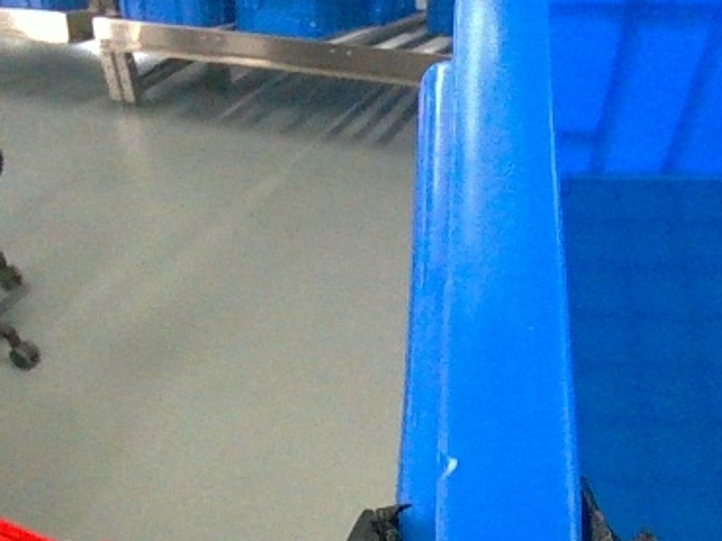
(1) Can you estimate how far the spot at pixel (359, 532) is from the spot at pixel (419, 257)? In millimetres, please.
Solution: The distance is about 56 mm.
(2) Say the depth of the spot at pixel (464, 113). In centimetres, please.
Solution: Roughly 12 cm.
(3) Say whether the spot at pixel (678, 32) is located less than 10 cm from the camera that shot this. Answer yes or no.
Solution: no
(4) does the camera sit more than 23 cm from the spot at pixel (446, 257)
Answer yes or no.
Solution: no
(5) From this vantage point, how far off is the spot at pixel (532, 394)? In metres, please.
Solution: 0.09 m, roughly.
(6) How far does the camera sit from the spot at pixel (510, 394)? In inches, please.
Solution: Depth: 4 in.
